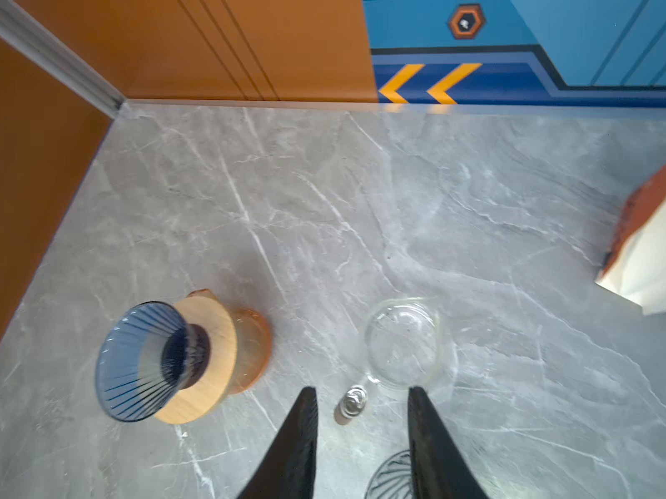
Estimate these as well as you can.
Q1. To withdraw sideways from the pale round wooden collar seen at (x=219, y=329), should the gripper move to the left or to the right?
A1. right

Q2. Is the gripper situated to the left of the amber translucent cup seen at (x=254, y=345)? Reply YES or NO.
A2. NO

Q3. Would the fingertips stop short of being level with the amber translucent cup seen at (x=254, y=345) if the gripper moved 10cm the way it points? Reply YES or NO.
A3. YES

